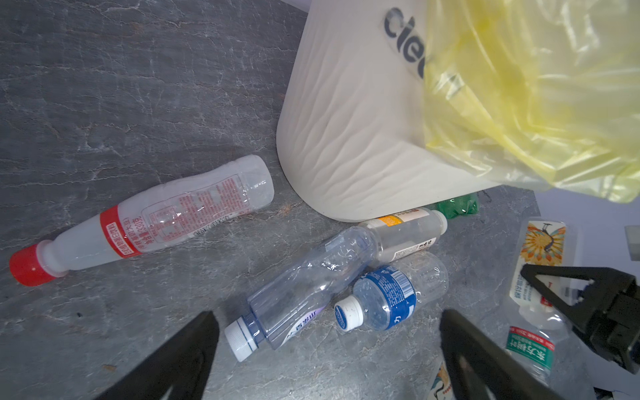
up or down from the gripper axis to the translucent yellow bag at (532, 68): up
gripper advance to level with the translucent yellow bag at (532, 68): 2.9 cm
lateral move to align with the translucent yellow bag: 7.5 cm right
